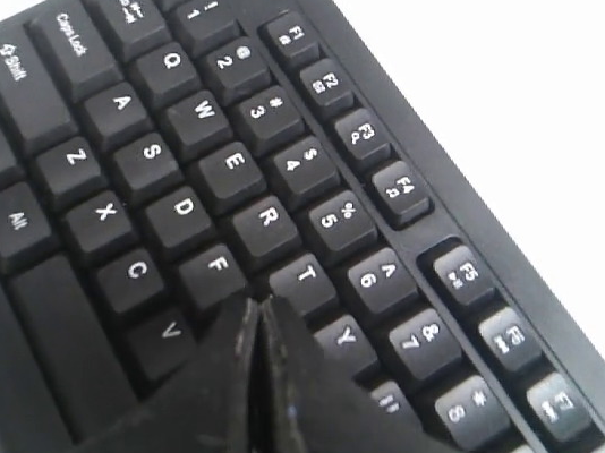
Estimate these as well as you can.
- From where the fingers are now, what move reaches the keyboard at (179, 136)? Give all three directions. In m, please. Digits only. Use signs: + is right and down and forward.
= [-0.021, -0.038, 0.054]
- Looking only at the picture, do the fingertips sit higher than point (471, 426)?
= yes
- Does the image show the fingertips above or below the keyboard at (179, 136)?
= below
